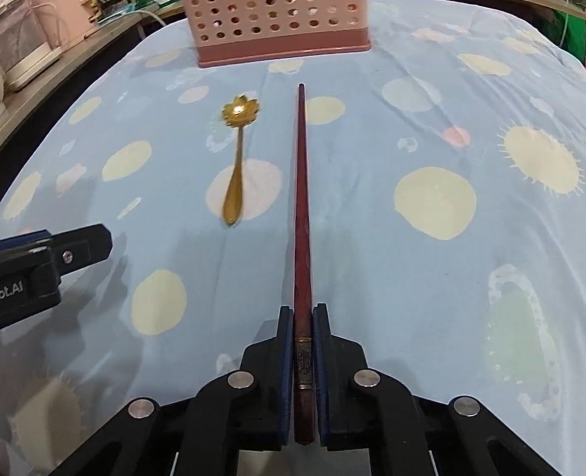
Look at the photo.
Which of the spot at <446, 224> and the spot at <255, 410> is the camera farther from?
That would be the spot at <446, 224>.

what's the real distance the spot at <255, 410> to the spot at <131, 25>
Just about 30.0 inches.

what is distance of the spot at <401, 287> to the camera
5.2 inches or so.

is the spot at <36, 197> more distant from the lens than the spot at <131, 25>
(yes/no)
no

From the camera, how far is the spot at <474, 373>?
Somewhere near 4.1 inches.

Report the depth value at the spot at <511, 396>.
Estimated at 3.7 inches.

